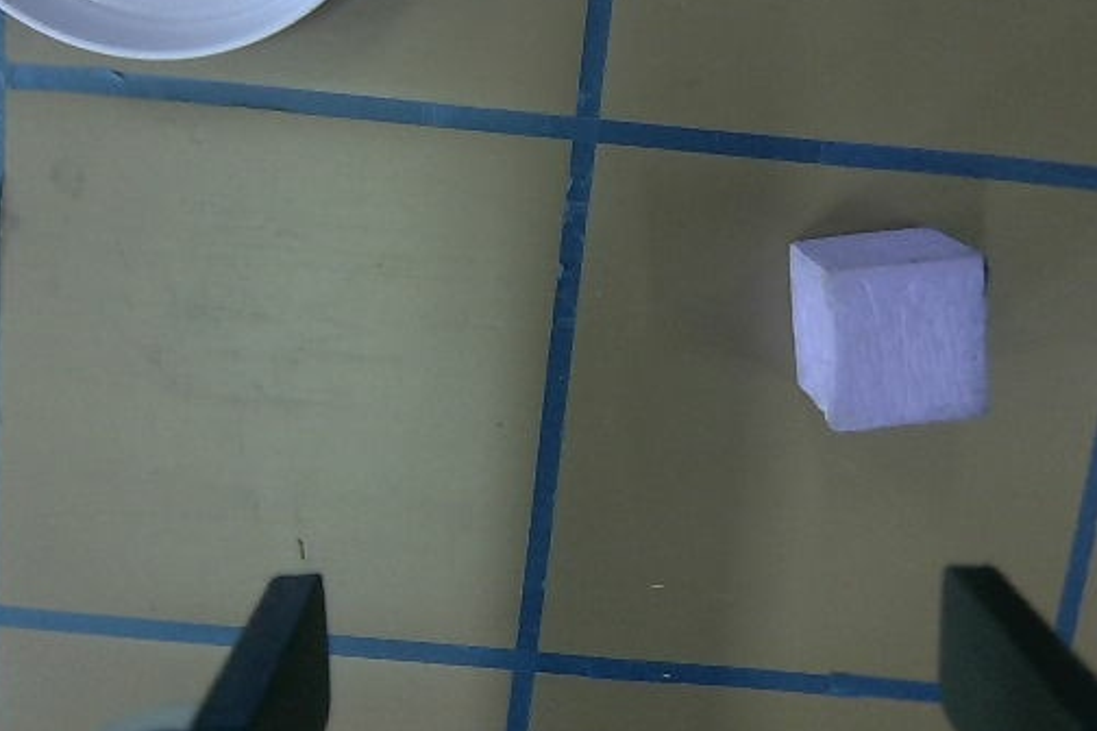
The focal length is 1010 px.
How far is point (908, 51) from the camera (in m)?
0.410
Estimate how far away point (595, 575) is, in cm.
44.5
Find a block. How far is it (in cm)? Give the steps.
Position in the image: (886, 303)
Edge pixels: (794, 336), (985, 322)
Span in the image = sqrt((985 - 794)^2 + (336 - 322)^2) = 192 px
True span: about 7.6 cm
Distance = focal length * true span / span in the image = 1010 * 7.6 / 192 = 40.0 cm
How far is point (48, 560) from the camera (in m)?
0.440
